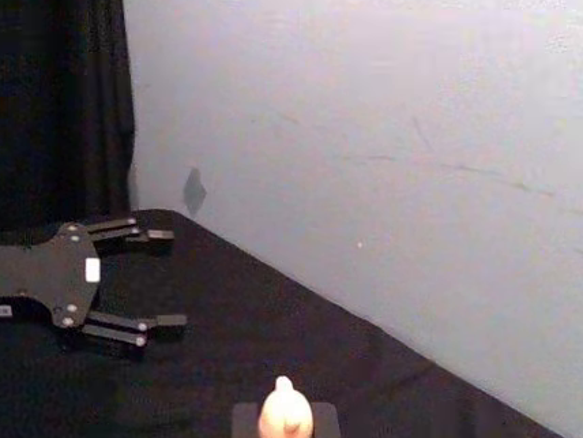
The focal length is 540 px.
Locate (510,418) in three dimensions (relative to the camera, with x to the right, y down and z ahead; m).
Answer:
(0.170, 0.155, 0.419)

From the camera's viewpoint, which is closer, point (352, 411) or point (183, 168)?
point (352, 411)

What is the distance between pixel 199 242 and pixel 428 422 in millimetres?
421

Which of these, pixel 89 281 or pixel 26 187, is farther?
pixel 26 187

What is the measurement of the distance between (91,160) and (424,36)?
2.097 feet

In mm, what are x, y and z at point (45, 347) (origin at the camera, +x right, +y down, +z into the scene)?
(-225, 117, 470)

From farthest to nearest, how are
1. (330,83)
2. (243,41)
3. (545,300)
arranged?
(243,41) → (330,83) → (545,300)

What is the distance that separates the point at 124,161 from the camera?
94.0 cm

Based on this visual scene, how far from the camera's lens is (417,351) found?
514 mm

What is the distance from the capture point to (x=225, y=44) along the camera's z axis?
0.671 m

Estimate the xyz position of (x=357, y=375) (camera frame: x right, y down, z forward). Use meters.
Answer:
(0.056, 0.135, 0.459)

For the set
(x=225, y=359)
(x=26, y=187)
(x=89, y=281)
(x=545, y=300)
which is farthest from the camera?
(x=26, y=187)

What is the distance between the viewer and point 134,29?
0.855 m

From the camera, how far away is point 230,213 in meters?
0.729

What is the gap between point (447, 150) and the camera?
1.488ft

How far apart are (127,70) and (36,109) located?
6.43 inches

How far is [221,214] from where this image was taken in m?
0.750

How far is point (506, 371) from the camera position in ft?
1.454

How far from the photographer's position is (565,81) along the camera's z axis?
374mm

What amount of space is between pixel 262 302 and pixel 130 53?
52.4 centimetres

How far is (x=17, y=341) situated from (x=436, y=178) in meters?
0.404

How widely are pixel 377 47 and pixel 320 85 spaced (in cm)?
8.1
